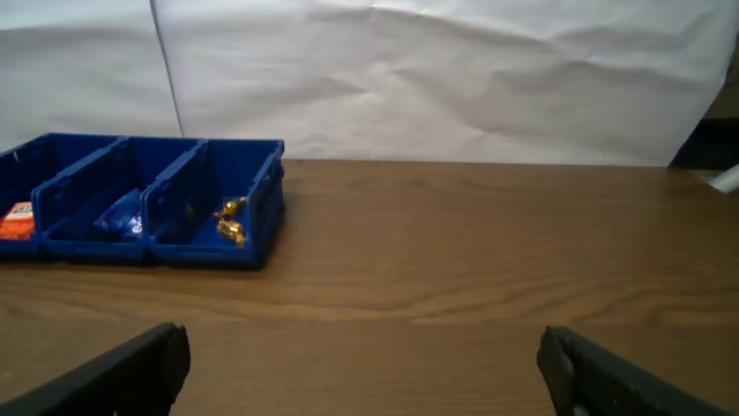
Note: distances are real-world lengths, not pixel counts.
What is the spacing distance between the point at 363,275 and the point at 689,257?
365 mm

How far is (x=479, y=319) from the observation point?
32.9cm

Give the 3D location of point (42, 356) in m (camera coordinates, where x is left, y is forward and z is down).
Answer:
(0.247, 0.285, 0.110)

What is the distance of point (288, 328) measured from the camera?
316 mm

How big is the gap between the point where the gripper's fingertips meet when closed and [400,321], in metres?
0.237

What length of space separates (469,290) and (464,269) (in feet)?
0.104

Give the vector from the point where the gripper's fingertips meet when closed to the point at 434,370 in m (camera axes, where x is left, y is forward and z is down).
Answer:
(-0.050, 0.185, 0.089)

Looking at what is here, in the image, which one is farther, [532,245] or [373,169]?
[373,169]

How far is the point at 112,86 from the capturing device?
1.801 ft

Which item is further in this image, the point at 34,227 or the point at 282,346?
the point at 34,227

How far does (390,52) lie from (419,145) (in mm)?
146

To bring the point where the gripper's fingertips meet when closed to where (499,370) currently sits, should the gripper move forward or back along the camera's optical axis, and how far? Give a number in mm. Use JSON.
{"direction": "forward", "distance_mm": 186}

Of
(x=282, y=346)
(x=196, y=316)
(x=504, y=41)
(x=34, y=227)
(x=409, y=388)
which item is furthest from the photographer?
(x=504, y=41)

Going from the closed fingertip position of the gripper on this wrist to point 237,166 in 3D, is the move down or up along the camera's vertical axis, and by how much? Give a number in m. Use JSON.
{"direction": "up", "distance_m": 0.087}

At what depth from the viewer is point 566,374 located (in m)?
0.086

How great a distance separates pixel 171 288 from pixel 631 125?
67.3cm

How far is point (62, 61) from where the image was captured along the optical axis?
0.534 metres

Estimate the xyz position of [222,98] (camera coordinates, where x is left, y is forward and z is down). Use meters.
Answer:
(0.216, 0.560, -0.168)

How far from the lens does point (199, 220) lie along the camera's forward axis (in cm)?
43.2

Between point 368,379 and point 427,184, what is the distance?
13.07 inches

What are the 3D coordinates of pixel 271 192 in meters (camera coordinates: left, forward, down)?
(0.104, 0.413, -0.021)

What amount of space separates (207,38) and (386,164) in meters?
0.313

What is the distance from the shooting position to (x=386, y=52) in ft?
1.742

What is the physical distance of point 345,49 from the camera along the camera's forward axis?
0.527m

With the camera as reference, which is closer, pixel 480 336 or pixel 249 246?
pixel 480 336

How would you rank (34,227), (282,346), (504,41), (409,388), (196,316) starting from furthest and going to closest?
1. (504,41)
2. (34,227)
3. (196,316)
4. (282,346)
5. (409,388)

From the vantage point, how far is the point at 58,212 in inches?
14.11
